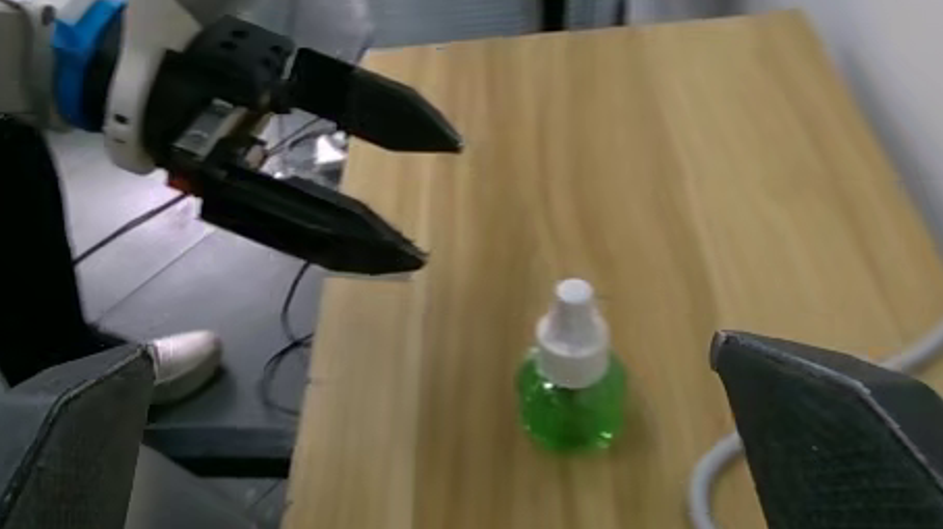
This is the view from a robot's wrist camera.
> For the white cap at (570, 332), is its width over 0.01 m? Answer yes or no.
yes
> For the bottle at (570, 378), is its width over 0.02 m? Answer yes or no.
yes
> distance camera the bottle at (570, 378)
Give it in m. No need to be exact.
Maybe 0.31 m.
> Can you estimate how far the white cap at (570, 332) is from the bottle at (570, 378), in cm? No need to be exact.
My estimate is 2 cm.
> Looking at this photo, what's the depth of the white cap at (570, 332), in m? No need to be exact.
Somewhere near 0.30 m.
